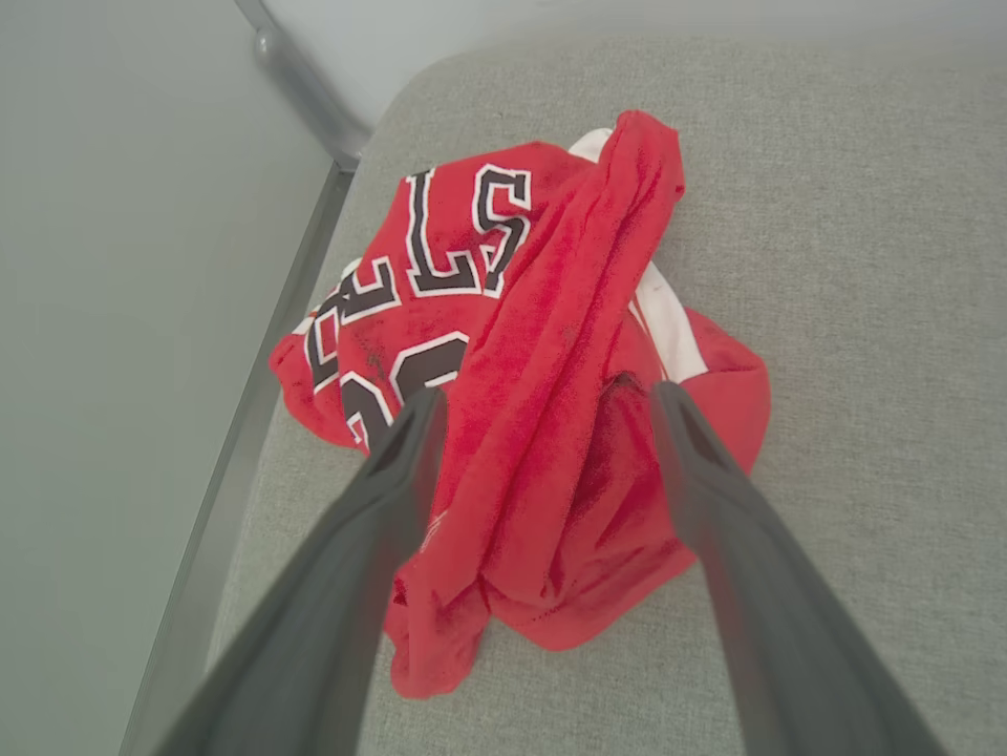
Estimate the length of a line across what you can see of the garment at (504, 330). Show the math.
True size ≈ 19.2 cm
Edges: (442, 166), (614, 620)
Size in the image = √((614 − 442)² + (620 − 166)²) = 485 px
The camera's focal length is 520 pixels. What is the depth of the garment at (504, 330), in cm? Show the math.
Distance from the camera = focal length × true size / size in the image = 520 × 19.2 / 485 = 20.6 cm
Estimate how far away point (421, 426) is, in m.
0.089
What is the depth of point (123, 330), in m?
0.417
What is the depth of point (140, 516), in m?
0.447
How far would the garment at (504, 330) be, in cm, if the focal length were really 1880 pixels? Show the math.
Distance from the camera = focal length × true size / size in the image = 1880 × 19.2 / 485 = 74.4 cm
